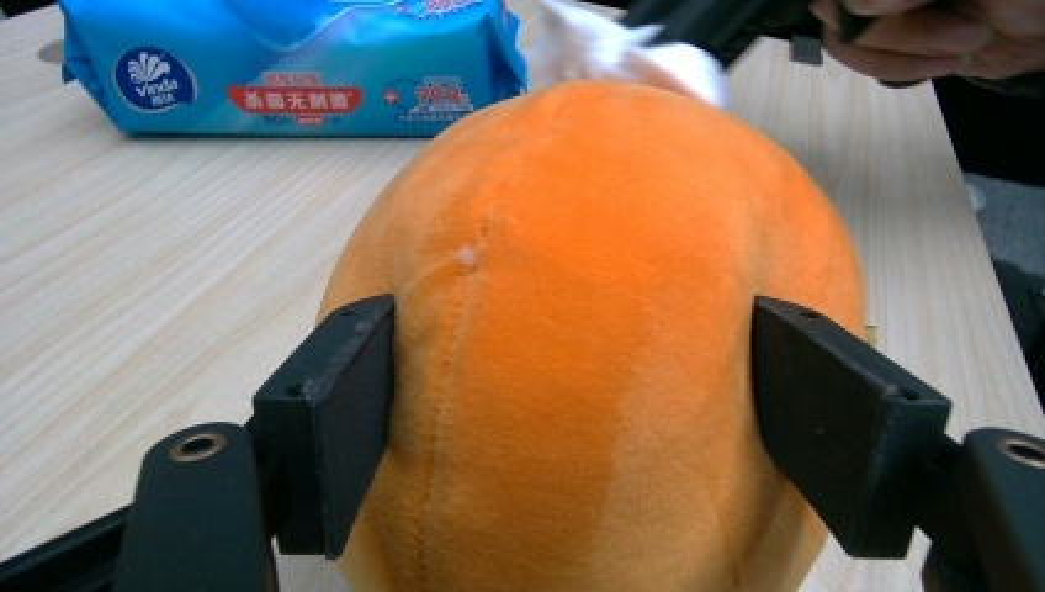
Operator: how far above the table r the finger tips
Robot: 61 mm
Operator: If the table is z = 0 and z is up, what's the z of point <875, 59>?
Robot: 73 mm
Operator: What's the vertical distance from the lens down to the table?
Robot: 148 mm
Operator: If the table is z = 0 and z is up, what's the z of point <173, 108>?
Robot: 20 mm
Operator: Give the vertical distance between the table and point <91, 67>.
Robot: 36 mm
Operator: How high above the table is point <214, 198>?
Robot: 0 mm
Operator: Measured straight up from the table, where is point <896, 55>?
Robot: 75 mm
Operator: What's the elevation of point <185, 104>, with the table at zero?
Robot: 22 mm
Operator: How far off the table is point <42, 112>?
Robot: 0 mm
